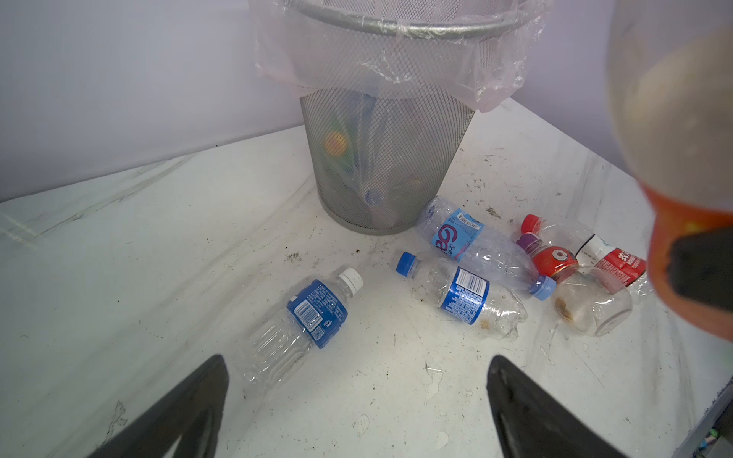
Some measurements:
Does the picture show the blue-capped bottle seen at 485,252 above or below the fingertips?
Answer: Above.
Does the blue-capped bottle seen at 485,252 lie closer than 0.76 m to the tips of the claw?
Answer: Yep.
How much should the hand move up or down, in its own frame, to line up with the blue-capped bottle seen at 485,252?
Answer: 0.103 m down.
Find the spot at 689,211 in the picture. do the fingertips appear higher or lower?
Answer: Lower.
